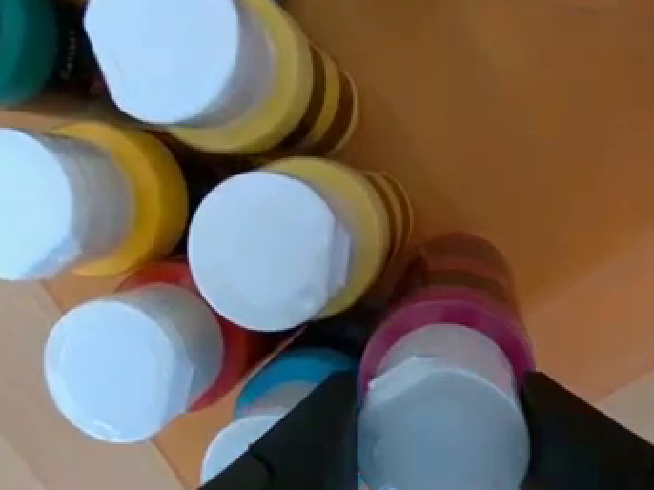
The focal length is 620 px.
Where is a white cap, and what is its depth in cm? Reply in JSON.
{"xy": [132, 346], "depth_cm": 10.9}
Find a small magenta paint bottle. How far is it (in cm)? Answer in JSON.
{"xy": [447, 363], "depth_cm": 9.1}
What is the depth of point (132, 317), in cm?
10.9
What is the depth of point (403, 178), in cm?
19.8
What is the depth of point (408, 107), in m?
0.193
